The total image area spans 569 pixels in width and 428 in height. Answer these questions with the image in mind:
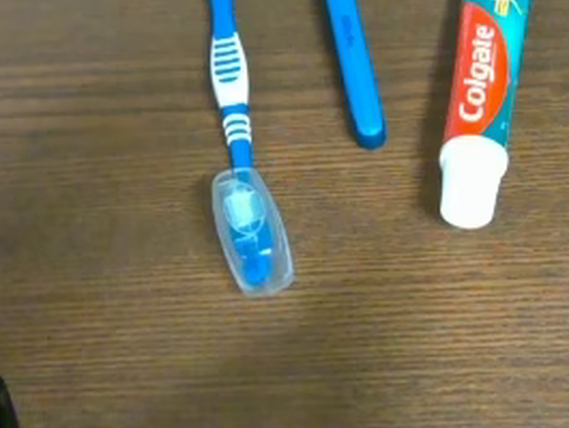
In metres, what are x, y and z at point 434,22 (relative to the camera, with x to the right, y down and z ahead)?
(0.061, -0.077, 0.271)

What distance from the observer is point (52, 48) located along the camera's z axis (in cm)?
29.4

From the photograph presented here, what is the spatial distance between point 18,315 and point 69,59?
0.110 m

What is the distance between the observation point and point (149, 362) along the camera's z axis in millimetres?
217

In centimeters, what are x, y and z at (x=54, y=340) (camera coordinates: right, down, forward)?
(-7.0, 3.8, 22.5)

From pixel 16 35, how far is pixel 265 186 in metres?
0.149

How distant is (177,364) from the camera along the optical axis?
215 millimetres

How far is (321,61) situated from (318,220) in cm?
7.1

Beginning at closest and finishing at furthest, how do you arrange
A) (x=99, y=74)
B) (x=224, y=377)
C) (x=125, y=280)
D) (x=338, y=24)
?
1. (x=224, y=377)
2. (x=125, y=280)
3. (x=338, y=24)
4. (x=99, y=74)

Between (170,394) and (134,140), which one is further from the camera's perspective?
(134,140)

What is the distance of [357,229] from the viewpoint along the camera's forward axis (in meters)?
0.228

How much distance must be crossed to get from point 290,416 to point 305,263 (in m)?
0.048

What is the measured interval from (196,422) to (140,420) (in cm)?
1.6

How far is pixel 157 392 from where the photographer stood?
0.694ft

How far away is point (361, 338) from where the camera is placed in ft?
0.687

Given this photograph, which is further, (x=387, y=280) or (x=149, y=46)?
(x=149, y=46)

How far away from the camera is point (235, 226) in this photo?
0.692 ft

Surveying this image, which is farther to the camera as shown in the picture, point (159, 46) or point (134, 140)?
point (159, 46)

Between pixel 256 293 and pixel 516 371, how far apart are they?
0.081m

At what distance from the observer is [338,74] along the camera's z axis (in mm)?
264

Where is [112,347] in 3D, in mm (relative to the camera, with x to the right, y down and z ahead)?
(-51, 40, 221)

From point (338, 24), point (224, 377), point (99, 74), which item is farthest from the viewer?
point (99, 74)

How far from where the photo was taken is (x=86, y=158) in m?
0.261
